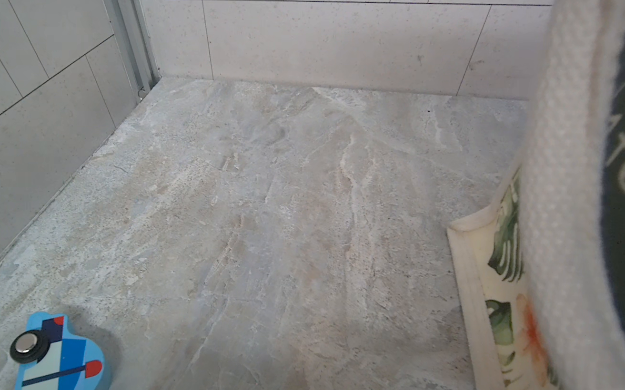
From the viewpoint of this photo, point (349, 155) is 30 centimetres away.
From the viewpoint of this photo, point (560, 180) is 9 centimetres away.
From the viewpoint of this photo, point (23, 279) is 19 centimetres away.
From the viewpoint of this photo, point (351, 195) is 26 centimetres away.
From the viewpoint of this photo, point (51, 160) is 29 centimetres away.
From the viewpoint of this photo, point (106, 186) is 25 centimetres away.
